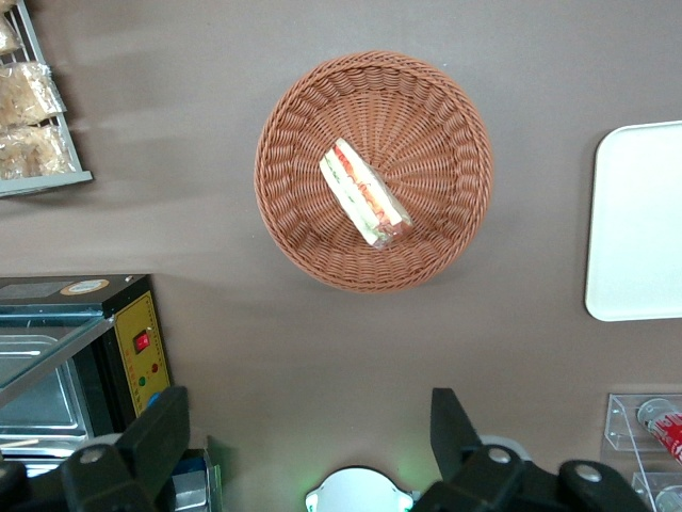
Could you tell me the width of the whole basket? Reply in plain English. Around 28.8 cm, I'd say.
